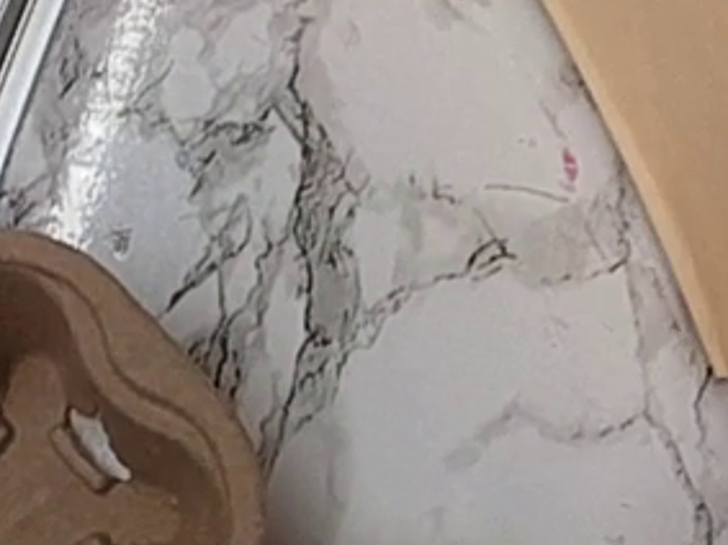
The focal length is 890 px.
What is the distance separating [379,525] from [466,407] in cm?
3.7

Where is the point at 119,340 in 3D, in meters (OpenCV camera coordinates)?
(-0.048, 0.013, 0.170)

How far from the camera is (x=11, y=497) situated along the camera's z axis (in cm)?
19.9

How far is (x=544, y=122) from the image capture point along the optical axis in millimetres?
240

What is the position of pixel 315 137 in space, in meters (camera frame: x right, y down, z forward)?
(-0.013, -0.035, 0.231)

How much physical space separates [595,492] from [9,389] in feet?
0.492

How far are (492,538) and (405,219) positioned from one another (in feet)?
0.274

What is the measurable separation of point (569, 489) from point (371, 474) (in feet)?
0.168

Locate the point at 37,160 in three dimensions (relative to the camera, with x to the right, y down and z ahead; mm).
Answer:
(-85, -31, 222)

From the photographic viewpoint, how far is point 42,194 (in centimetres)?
22.0

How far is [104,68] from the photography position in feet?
0.754

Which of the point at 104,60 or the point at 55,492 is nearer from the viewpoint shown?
the point at 55,492

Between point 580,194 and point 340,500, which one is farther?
point 580,194

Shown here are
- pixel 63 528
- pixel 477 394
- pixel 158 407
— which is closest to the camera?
pixel 158 407

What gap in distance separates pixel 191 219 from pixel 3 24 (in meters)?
0.083

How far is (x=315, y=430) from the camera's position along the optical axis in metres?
0.213

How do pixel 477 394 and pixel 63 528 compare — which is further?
pixel 477 394

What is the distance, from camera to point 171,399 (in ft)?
0.551

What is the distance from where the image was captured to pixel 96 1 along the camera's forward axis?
23.5 centimetres

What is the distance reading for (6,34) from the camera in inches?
9.11

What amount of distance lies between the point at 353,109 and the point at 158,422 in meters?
0.104

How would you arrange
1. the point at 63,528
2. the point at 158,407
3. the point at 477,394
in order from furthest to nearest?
the point at 477,394 > the point at 63,528 > the point at 158,407

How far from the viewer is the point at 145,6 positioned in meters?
0.236
